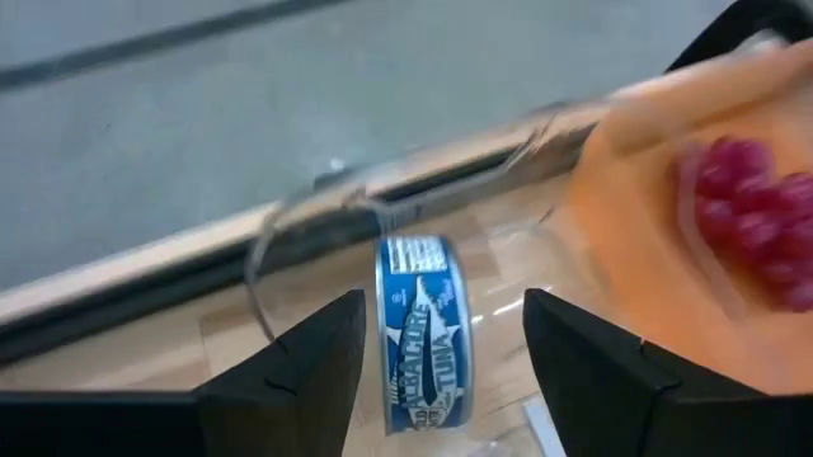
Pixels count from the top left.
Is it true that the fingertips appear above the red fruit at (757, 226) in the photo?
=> No.
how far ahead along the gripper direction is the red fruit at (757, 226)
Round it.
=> 10 centimeters.
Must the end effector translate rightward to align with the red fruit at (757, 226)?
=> Yes
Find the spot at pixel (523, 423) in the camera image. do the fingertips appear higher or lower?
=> Higher.
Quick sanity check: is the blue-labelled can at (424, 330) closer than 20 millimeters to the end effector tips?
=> No
